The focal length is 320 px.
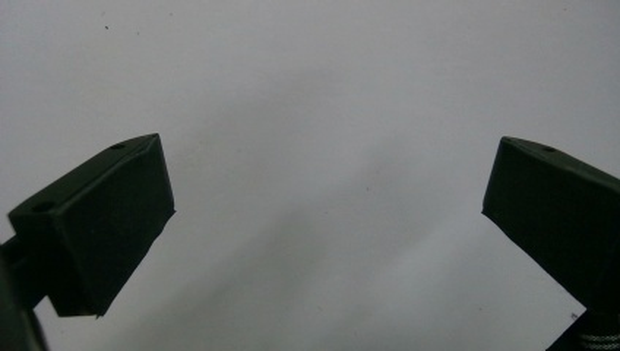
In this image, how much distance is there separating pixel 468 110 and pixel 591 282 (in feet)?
0.437

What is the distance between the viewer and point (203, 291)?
13.7cm

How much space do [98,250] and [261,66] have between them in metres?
0.146

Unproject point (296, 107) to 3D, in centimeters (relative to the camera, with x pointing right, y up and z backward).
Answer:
(-0.8, 3.7, -17.4)

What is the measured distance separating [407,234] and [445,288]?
0.091ft

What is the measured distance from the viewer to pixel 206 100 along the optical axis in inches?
6.87

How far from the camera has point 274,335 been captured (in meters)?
0.130

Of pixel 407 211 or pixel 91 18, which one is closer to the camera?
pixel 407 211

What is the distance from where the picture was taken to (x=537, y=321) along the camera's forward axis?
0.442 feet

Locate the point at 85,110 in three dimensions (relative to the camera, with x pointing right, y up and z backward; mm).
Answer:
(-121, 35, -170)

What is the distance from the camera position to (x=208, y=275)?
139mm

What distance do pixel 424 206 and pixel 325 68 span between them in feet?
0.315

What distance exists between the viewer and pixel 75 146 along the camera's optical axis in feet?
0.530

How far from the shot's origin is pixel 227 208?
0.151 m

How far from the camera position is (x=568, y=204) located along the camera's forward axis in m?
0.064

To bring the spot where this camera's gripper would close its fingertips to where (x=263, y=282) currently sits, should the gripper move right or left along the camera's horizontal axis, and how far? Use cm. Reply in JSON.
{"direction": "left", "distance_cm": 2.5}

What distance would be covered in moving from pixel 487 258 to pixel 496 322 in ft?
0.088

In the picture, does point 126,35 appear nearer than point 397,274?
No

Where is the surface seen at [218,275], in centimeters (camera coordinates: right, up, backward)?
(-4.0, -4.4, -13.9)

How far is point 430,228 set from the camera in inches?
5.87

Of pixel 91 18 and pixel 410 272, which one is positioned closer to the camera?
pixel 410 272

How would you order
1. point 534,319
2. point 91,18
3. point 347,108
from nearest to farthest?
point 534,319, point 347,108, point 91,18

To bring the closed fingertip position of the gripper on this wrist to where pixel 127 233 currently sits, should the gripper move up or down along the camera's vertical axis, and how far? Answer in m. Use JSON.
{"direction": "down", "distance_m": 0.018}

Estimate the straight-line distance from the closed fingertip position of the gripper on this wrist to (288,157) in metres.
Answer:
0.057

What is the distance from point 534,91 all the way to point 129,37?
0.794 feet

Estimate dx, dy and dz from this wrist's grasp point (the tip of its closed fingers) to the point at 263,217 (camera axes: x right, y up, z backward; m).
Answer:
(-0.026, -0.024, -0.042)

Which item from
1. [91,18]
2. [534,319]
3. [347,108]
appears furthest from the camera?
[91,18]
